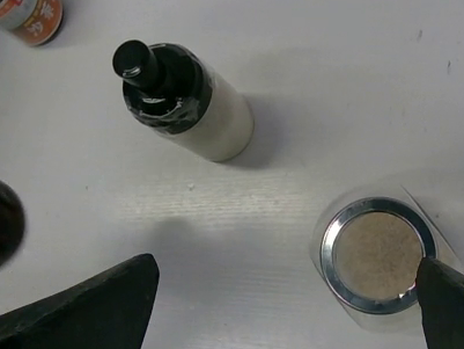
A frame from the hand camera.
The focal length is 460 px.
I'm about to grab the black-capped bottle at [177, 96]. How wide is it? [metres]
0.056 m
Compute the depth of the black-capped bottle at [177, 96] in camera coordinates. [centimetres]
29.3 cm
